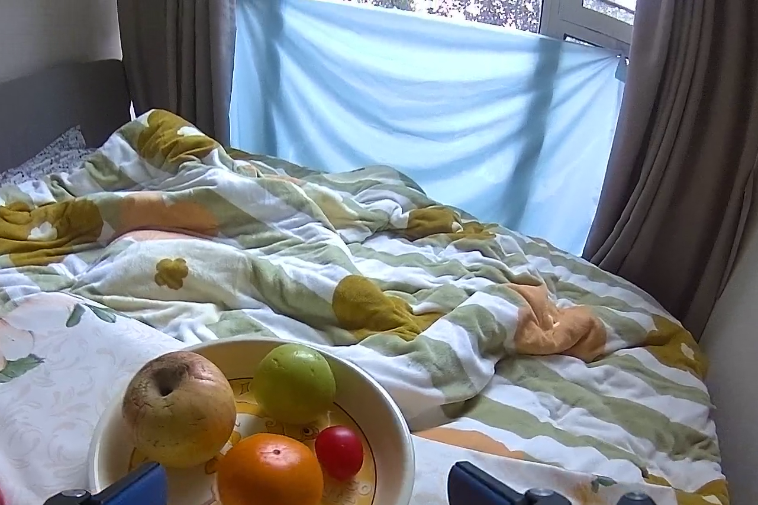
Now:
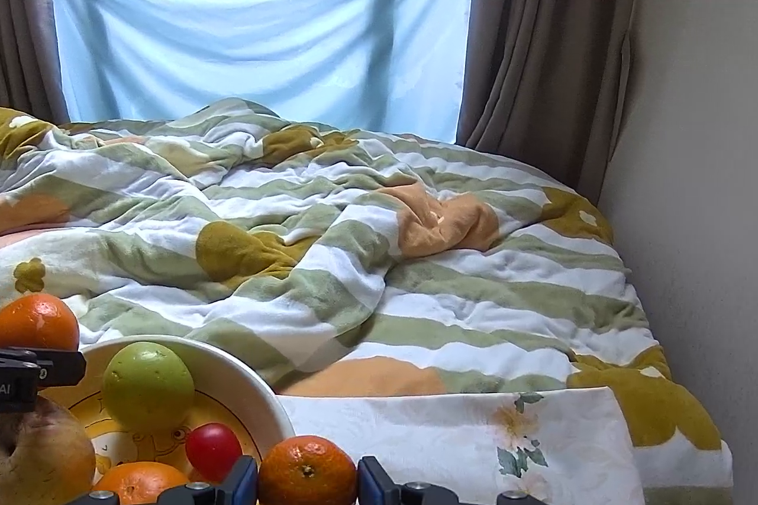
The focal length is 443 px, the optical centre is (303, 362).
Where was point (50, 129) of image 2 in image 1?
[216, 147]
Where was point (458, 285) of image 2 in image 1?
[559, 388]
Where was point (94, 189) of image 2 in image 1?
[247, 214]
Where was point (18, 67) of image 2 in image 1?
[191, 80]
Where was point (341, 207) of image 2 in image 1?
[470, 292]
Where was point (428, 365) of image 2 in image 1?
[518, 449]
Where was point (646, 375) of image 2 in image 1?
[707, 501]
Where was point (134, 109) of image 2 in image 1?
[292, 151]
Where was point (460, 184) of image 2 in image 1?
[579, 296]
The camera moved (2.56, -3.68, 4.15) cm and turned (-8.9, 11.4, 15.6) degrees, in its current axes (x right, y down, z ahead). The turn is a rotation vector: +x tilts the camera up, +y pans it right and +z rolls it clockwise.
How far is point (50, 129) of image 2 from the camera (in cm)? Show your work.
In image 1: (216, 147)
Lens distortion: too large to triangulate
Depth: about 76.0 cm
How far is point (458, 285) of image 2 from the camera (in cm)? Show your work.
In image 1: (559, 388)
Lens distortion: too large to triangulate
Depth: about 64.7 cm
